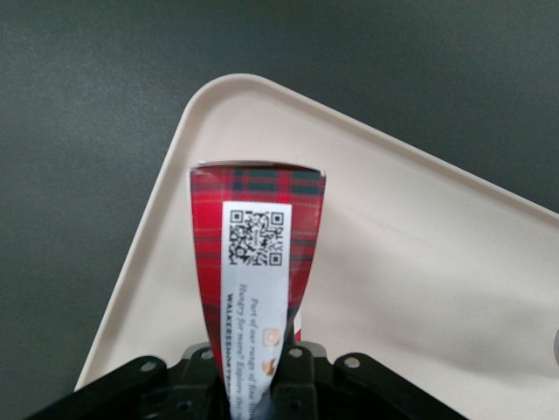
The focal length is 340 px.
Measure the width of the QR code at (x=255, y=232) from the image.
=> 0.013 metres
